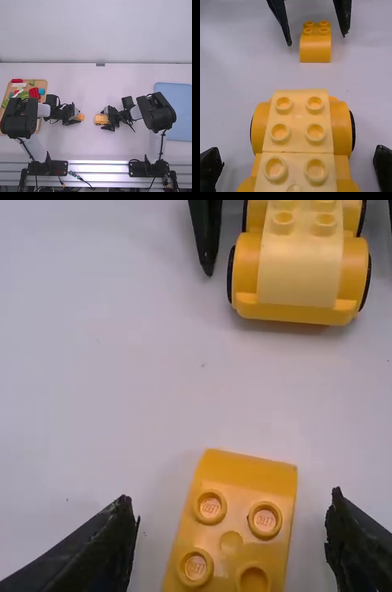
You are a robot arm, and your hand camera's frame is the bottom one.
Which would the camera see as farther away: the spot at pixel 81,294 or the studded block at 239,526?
The spot at pixel 81,294

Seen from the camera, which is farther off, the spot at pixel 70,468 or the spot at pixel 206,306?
The spot at pixel 206,306

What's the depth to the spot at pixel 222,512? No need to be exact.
9 cm

